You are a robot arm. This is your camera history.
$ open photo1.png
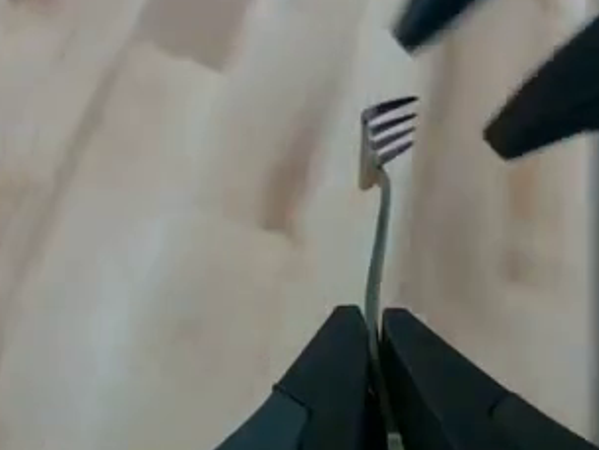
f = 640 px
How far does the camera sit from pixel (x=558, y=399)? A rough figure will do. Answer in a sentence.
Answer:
The range from the camera to pixel (x=558, y=399) is 251 mm.
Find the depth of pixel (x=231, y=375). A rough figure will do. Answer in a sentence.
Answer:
The camera is separated from pixel (x=231, y=375) by 220 mm.
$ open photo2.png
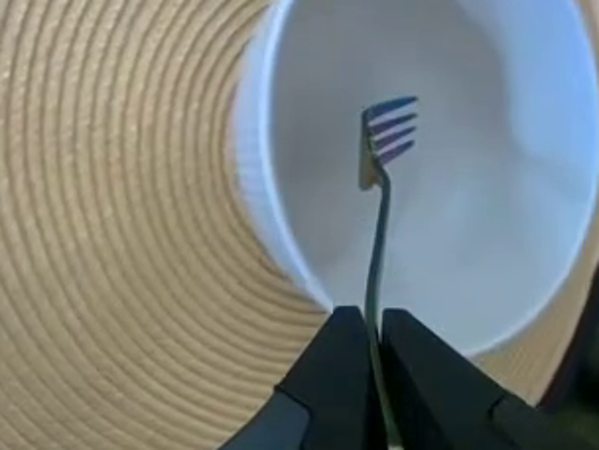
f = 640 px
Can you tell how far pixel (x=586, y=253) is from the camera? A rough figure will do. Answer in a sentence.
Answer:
Seen from the camera, pixel (x=586, y=253) lies at a depth of 366 mm.
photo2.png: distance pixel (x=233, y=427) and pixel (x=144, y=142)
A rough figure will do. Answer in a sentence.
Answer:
In the real scene, pixel (x=233, y=427) and pixel (x=144, y=142) are separated by 118 mm, point to point.
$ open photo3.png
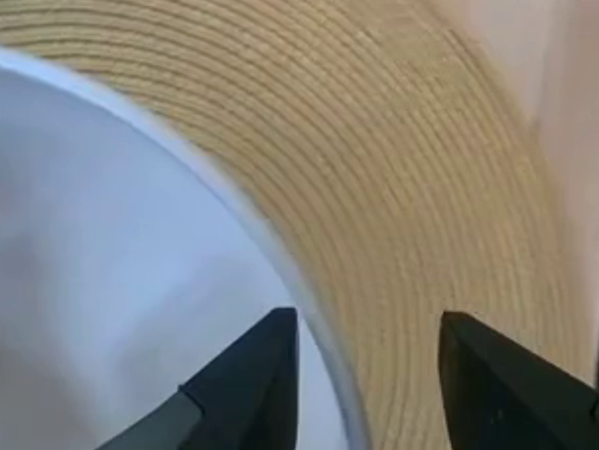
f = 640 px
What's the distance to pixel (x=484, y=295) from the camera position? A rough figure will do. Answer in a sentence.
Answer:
The picture puts pixel (x=484, y=295) at a depth of 251 mm.
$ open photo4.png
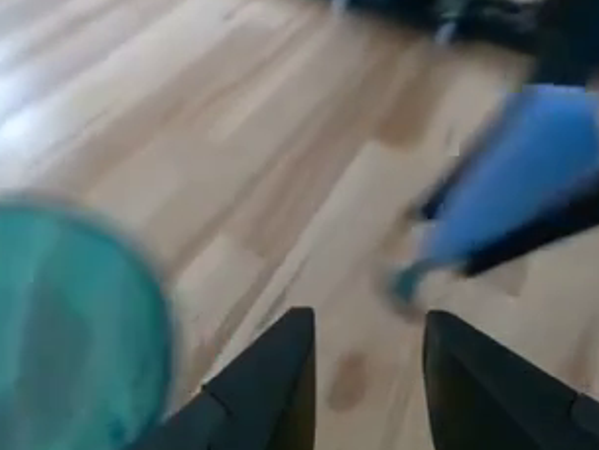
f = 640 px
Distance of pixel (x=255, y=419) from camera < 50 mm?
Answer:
no
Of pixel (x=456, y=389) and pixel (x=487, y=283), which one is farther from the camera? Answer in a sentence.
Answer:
Of pixel (x=487, y=283) and pixel (x=456, y=389), the one sitting further away is pixel (x=487, y=283).
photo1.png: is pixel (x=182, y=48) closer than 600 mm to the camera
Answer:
yes
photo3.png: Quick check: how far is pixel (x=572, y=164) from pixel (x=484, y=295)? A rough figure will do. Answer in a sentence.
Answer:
As the crow flies, pixel (x=572, y=164) to pixel (x=484, y=295) is 79 mm.
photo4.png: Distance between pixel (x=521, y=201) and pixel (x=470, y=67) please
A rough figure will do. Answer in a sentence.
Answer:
As the crow flies, pixel (x=521, y=201) to pixel (x=470, y=67) is 447 mm.
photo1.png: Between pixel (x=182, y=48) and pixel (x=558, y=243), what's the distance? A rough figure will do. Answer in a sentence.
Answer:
From pixel (x=182, y=48) to pixel (x=558, y=243) it is 188 mm.
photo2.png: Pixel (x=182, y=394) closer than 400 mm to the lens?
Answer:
yes
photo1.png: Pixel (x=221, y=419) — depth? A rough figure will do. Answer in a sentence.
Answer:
Along the camera's viewing axis, pixel (x=221, y=419) is 213 mm out.
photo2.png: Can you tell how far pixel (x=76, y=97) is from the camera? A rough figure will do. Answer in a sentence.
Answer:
The camera is separated from pixel (x=76, y=97) by 219 mm.
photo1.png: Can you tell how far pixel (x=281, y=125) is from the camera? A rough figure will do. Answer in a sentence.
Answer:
In camera coordinates, pixel (x=281, y=125) has a depth of 271 mm.
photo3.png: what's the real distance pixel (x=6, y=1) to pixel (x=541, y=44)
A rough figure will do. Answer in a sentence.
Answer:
The distance separating pixel (x=6, y=1) and pixel (x=541, y=44) is roughly 221 mm.
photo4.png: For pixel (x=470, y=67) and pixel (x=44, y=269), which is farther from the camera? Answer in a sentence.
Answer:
For pixel (x=470, y=67) versus pixel (x=44, y=269), the deeper object is pixel (x=470, y=67).
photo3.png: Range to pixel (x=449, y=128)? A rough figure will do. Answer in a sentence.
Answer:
Pixel (x=449, y=128) has a depth from the camera of 260 mm.
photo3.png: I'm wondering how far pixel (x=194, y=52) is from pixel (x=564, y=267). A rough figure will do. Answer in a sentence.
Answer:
In the real scene, pixel (x=564, y=267) and pixel (x=194, y=52) are separated by 175 mm, point to point.
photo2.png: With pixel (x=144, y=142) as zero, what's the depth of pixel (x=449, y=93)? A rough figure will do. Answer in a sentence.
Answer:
Subtracting the depth of pixel (x=144, y=142) from that of pixel (x=449, y=93) gives 43 mm.
